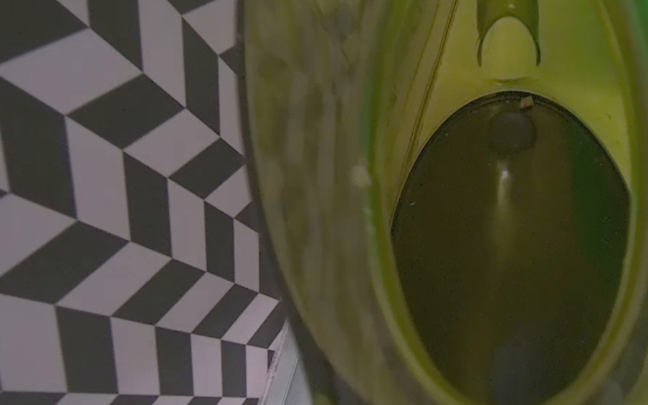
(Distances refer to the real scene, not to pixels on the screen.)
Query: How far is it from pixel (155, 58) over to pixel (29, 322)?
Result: 8.5 cm
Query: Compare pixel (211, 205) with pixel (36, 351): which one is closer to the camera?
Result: pixel (36, 351)
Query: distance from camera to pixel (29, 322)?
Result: 17.2 cm
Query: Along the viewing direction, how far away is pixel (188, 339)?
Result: 22.9 cm
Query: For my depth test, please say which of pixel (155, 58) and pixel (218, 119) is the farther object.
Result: pixel (218, 119)
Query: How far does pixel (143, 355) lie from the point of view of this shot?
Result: 21.0 cm
